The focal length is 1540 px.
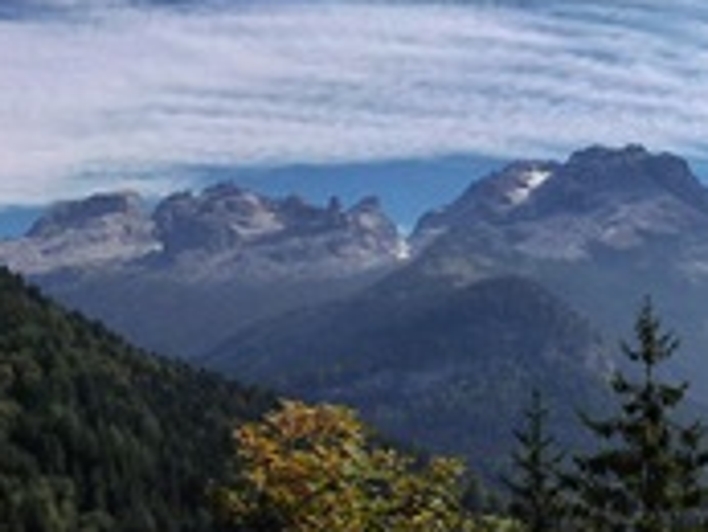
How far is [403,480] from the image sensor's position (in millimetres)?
22097

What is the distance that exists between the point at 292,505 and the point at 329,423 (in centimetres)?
186

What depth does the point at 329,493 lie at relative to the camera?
71.6ft

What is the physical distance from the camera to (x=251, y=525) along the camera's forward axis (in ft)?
86.0

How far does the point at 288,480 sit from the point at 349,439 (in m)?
1.31

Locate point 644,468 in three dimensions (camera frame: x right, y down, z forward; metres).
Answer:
(9.00, 6.35, 47.28)

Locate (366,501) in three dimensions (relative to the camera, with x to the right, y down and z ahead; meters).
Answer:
(0.19, 3.26, 21.59)

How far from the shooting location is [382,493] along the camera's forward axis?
24.9 meters

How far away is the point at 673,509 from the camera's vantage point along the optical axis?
155 ft

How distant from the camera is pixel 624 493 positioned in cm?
4846

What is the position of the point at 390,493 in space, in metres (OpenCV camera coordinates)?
(0.58, 3.50, 23.95)

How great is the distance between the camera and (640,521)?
154 ft

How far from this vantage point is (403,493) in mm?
22028

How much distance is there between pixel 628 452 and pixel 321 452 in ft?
89.1

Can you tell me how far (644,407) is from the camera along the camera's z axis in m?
47.3
